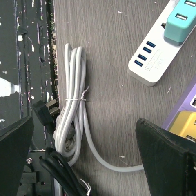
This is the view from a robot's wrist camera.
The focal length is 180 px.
[INFO] further back: the point at (182, 166) or the point at (76, 86): The point at (76, 86)
[INFO] the point at (71, 110) vs the point at (70, 38) nearer camera: The point at (71, 110)
[INFO] estimated depth of the point at (91, 99): 29 cm
